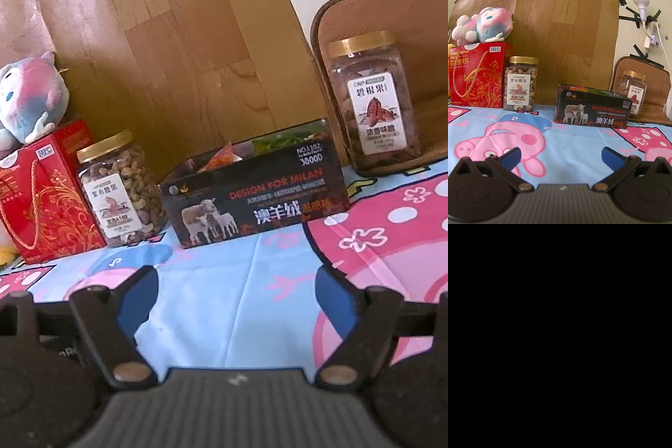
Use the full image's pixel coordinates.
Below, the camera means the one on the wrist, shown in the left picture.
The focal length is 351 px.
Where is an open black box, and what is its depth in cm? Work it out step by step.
Location: (256, 193)
Opposite edges: (166, 211), (339, 162)
Span in the image = √((339 − 166)² + (211 − 162)²) = 180 px
Actual span ≈ 19.7 cm
Depth = focal length × actual span ÷ span in the image = 351 × 19.7 ÷ 180 = 38.4 cm
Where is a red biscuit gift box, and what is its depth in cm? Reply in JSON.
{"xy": [45, 202], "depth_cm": 50.0}
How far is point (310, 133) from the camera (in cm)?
42.8
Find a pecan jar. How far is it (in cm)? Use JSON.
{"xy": [374, 103], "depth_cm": 39.1}
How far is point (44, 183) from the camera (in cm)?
48.5
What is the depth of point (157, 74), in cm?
53.6
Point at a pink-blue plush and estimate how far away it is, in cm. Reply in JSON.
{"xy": [14, 108], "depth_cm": 46.1}
